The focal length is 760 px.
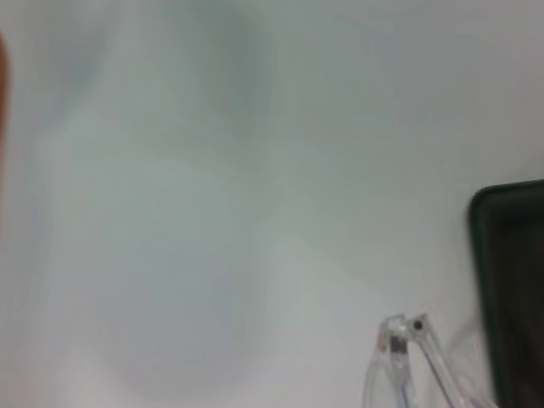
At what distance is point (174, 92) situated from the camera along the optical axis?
1.088 feet

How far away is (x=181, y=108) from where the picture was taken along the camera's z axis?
0.329m

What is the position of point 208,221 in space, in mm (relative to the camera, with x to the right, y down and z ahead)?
(-26, 7, 315)

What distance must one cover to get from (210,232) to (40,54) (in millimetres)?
118

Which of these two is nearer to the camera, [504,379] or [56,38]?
[504,379]

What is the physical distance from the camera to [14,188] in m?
0.331

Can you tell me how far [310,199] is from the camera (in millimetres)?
311

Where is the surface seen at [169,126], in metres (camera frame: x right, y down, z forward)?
(-0.044, -0.034, 0.328)

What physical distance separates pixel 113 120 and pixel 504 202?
6.53 inches

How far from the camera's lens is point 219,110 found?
0.327 meters

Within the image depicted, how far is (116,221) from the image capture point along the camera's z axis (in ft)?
1.050

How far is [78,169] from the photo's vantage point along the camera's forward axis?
329 millimetres

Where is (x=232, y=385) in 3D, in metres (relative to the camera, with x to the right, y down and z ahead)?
(-0.015, 0.070, 0.297)

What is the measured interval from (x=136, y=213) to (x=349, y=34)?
119 mm

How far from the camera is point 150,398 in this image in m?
0.300

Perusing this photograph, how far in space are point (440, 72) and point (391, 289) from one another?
9.3cm

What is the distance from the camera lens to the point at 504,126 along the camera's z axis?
0.308 metres

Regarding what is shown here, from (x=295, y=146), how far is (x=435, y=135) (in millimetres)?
57

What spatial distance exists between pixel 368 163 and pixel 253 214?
2.02 inches
